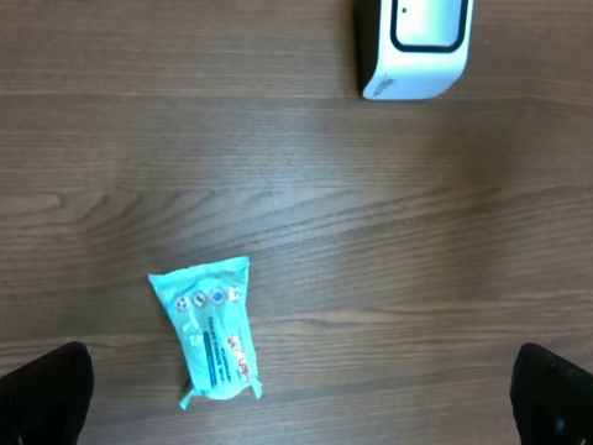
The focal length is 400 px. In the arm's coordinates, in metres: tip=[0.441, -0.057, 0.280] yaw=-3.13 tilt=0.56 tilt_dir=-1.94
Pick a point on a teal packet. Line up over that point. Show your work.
Teal packet: at (201, 291)
Spot straight below the gripper: (226, 278)
Error right in the picture ≈ -0.021 m
Error up in the picture ≈ -0.010 m
Picture right, in the arm's axes = (cos(yaw), sin(yaw)) = (cos(-3.13), sin(-3.13)) = (-1.000, -0.012)
Picture up, in the arm's axes = (-sin(yaw), cos(yaw)) = (0.012, -1.000)
Move = error right × picture right + error up × picture up = -0.021 × (-1.000, -0.012) + (-0.010) × (0.012, -1.000) = (0.021, 0.010) m
New position = tip + move = (0.441, -0.057) + (0.021, 0.010) = (0.462, -0.047) m
Distance to move = √(0.021² + 0.010²) = 0.023 m
Lined up before moving (within 0.02 m)? 0.023 ≥ 0.02, so no
